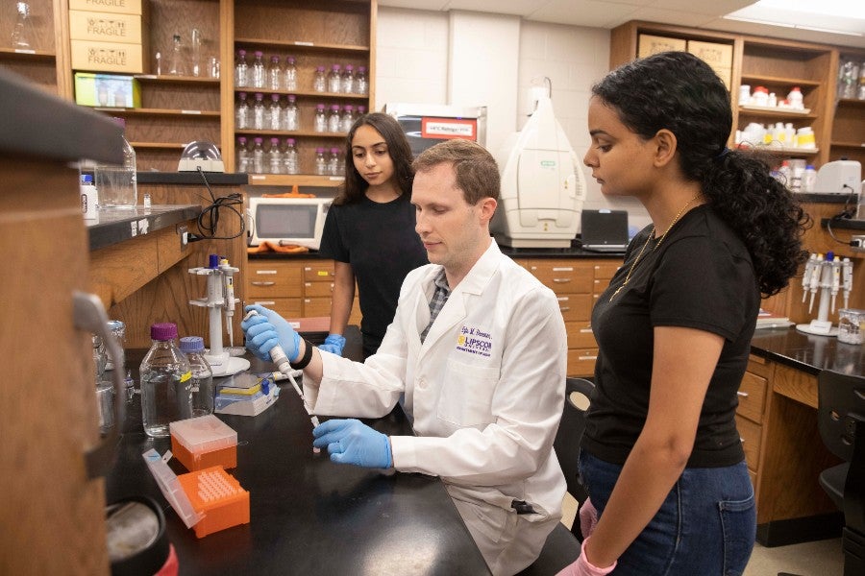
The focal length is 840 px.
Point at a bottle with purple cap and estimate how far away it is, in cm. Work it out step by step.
Pixel: (164, 382)
Opposite edges: (163, 437), (166, 322)
Span in pixels = √((166 − 163)² + (437 − 322)²) = 115 px
True span ≈ 24.7 cm
Depth = focal length × true span / span in pixels = 840 × 24.7 / 115 = 180.4 cm
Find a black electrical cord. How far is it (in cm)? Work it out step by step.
Pixel: (213, 214)
Opposite edges: (203, 170), (212, 239)
Span in pixels = √((212 − 203)² + (239 − 170)²) = 70 px
True span ≈ 21.0 cm
Depth = focal length × true span / span in pixels = 840 × 21.0 / 70 = 252.0 cm
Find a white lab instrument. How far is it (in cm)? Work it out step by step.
Pixel: (538, 185)
Opposite edges: (534, 247), (544, 93)
Span in pixels = √((544 − 534)² + (247 − 93)²) = 154 px
True span ≈ 84.3 cm
Depth = focal length × true span / span in pixels = 840 × 84.3 / 154 = 459.8 cm
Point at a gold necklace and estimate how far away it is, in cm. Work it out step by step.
Pixel: (654, 247)
Opposite edges: (609, 300), (698, 192)
Span in pixels = √((698 − 609)² + (300 − 192)²) = 140 px
True span ≈ 25.8 cm
Depth = focal length × true span / span in pixels = 840 × 25.8 / 140 = 154.8 cm
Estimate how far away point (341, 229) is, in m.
2.717
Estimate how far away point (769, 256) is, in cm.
150.5
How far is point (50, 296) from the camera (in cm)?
85.4
